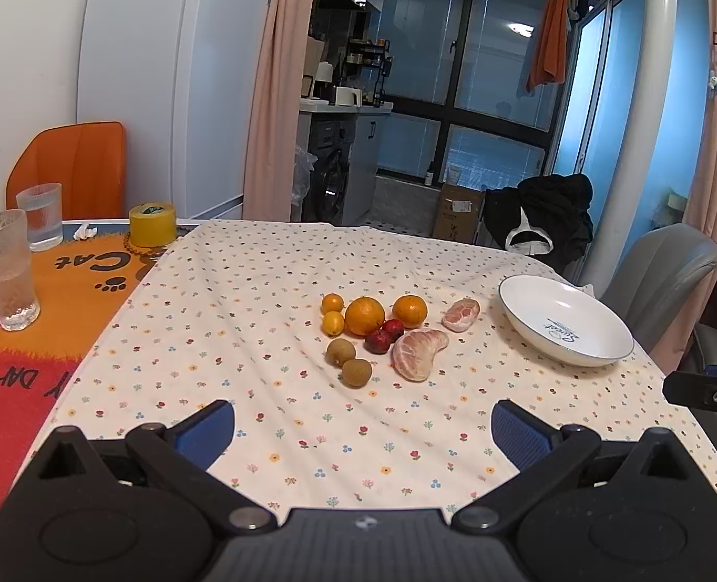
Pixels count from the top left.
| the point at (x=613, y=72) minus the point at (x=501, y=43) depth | -3 ft. |
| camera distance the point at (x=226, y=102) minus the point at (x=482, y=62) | -5 ft. |
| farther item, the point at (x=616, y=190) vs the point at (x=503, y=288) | The point at (x=616, y=190). |
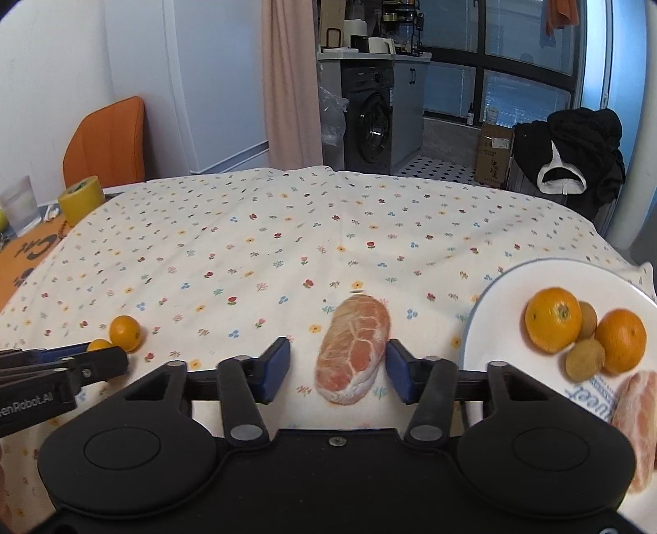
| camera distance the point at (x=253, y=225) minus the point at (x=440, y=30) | -5 ft. |
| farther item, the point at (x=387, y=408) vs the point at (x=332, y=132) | The point at (x=332, y=132). |
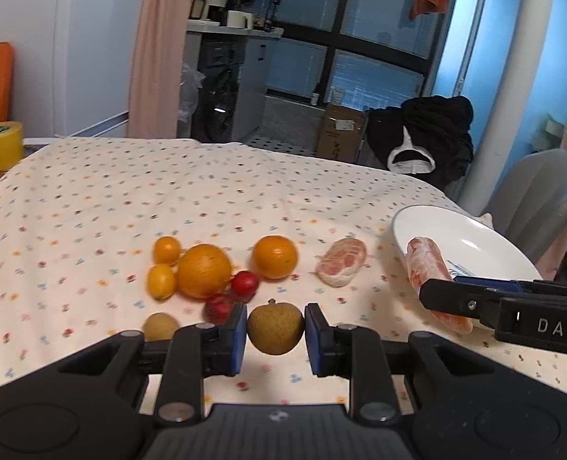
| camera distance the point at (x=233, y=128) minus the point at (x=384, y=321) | 6 ft. |
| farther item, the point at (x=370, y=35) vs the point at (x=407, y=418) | The point at (x=370, y=35). |
